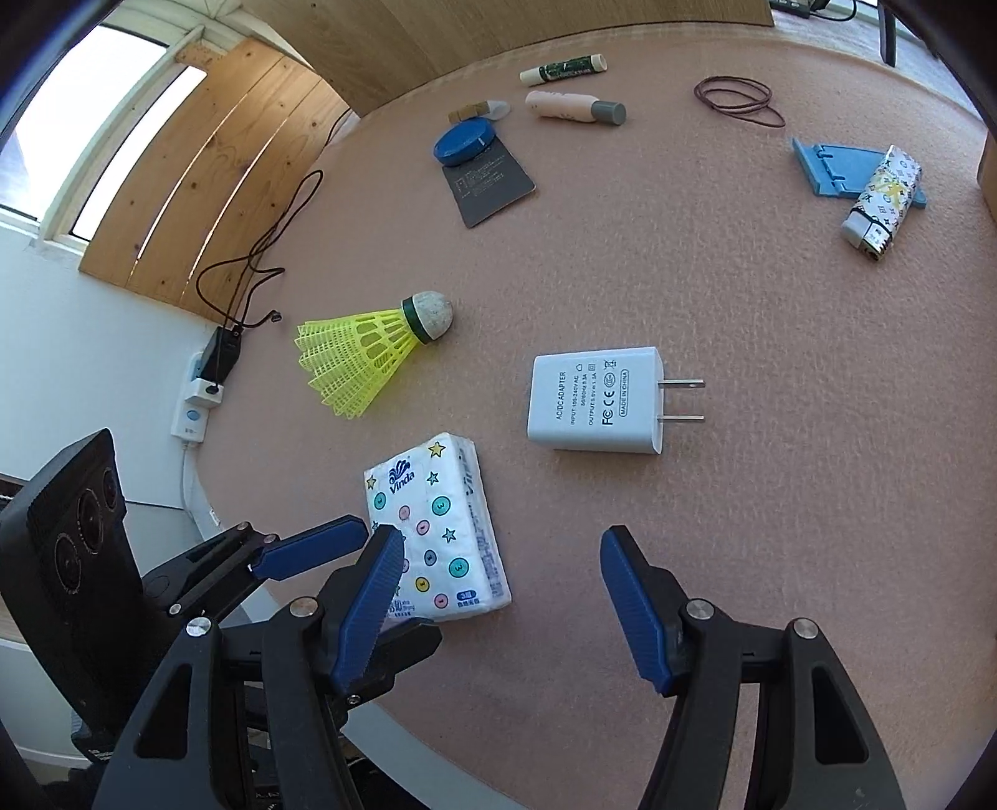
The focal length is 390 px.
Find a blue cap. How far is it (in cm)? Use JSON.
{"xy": [465, 139], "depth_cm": 21.9}
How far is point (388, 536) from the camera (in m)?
0.11
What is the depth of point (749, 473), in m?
0.12
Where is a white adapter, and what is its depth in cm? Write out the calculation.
Position in the image: (590, 400)
Opposite edges: (614, 451), (618, 349)
Size in pixels = √((618 − 614)² + (451 − 349)²) = 102 px
Physical size ≈ 3.5 cm
Distance from the camera = focal length × physical size / size in pixels = 390 × 3.5 / 102 = 13.4 cm
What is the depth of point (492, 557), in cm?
15.0
